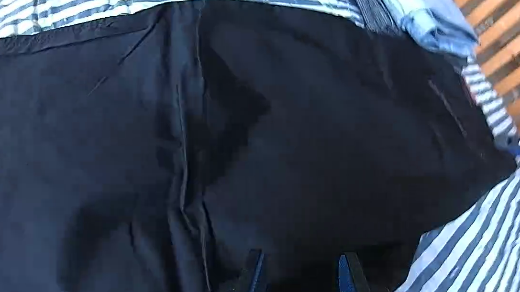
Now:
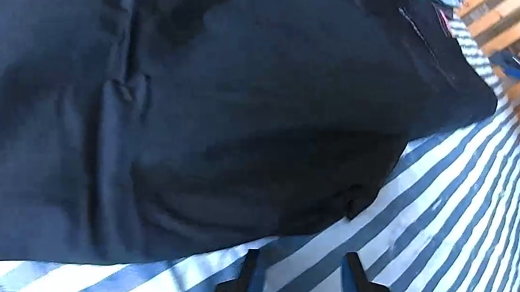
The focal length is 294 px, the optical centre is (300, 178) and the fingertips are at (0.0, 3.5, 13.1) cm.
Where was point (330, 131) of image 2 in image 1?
[366, 237]
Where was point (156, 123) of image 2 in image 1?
[220, 251]
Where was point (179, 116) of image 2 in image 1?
[239, 245]
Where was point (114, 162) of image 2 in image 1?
out of view
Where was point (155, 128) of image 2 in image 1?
[221, 257]
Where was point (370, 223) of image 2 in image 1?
out of view
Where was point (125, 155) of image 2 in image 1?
[202, 286]
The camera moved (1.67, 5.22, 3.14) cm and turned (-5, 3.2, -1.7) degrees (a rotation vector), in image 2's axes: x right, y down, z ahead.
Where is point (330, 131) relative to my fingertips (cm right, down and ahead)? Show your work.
Same point in image 1: (366, 237)
Lens distortion: small
Corrected for the turn = (366, 237) rotated by (5, -3.2, 1.7) degrees = (347, 212)
Shift in y = 212 - 131 = 81 px
Pixels from centre = 212 - 178 = 34 px
Depth = (focal length × move down - pixels from centre × move ahead) / shift = (294 × 5.22 - 34 × 3.14) / 81 = (1534.68 - 106.76) / 81 = 1427.92 / 81 = 17.6 cm
Right of the camera = (x - centre x) × depth / focal length = (330 - 300) × 17.6 / 294 = 1.8 cm
Down from the camera = (y - centre y) × depth / focal length = (131 - 178) × 17.6 / 294 = -2.8 cm
From the fingertips = (right, down, depth) - fingertips = (1.8, -2.8, 17.6) - (0.0, 3.5, 13.1) = (1.8, -6.3, 4.5) cm
Between the fingers? no
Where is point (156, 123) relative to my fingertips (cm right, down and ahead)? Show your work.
Same point in image 1: (220, 251)
Lens distortion: too large to triangulate
Estimated depth ≈ 12.5 cm
Right of the camera ≈ -6.8 cm
Down from the camera ≈ -2.6 cm
From the fingertips = (right, down, depth) - fingertips = (-6.8, -2.6, 12.5) - (0.0, 3.5, 13.1) = (-6.8, -6.1, -0.6) cm
Between the fingers? no
